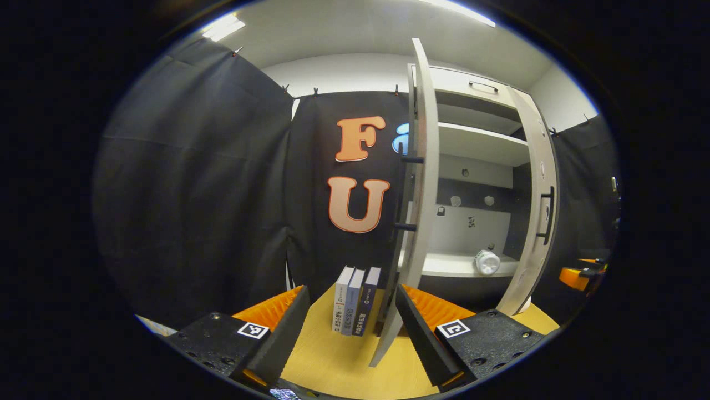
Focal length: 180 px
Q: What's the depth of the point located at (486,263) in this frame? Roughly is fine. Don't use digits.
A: three hundred thirty-seven millimetres
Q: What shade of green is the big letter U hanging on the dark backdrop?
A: The letter U isn't green; it is a pale orange or peach colour with an orange edge.
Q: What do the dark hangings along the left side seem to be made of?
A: They seem to be made of black fabric.
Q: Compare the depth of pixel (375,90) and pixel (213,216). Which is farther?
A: pixel (375,90)
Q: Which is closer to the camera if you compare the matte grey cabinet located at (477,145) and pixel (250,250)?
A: the matte grey cabinet located at (477,145)
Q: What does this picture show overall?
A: A fisheye view shows gripper jaws in front of a pale cabinet with an open door, with upright books on a wooden-looking surface and black drapes with decorative letters behind.
